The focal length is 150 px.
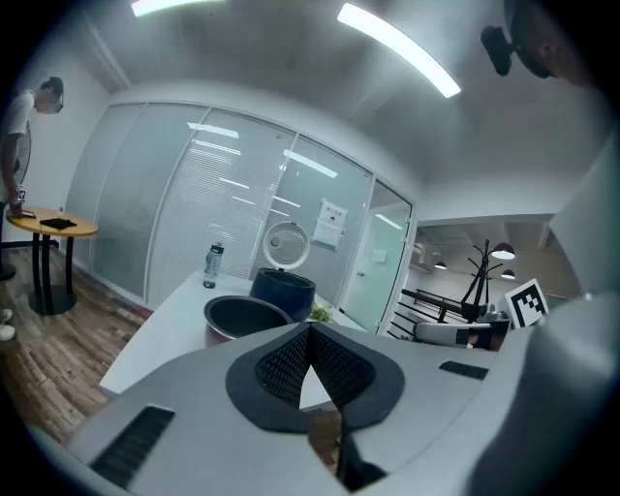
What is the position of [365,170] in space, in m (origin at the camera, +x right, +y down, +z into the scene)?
(0.748, -1.013, 1.697)

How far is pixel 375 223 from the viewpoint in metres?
2.472

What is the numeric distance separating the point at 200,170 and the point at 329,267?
1700 mm

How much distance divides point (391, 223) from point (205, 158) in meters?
2.684

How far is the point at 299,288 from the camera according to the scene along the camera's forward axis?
0.542 m

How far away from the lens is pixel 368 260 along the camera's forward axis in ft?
8.454

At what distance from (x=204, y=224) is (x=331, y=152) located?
158.2 cm

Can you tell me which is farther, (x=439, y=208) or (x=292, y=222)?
(x=439, y=208)

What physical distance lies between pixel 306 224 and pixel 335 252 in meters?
0.464

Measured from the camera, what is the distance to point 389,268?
2.134 meters

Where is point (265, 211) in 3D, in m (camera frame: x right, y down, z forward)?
(-0.406, -0.367, 1.378)

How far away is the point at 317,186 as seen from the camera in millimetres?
1523

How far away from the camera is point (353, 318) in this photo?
8.357 feet

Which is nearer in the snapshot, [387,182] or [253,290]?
[253,290]

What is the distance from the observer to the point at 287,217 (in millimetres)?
1454

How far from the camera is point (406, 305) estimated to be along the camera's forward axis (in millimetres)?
1961

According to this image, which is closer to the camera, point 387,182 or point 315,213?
point 315,213

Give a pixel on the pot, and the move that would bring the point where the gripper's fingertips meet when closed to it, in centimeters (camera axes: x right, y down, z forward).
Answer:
[241,314], offset (-21.7, 15.3, 31.1)
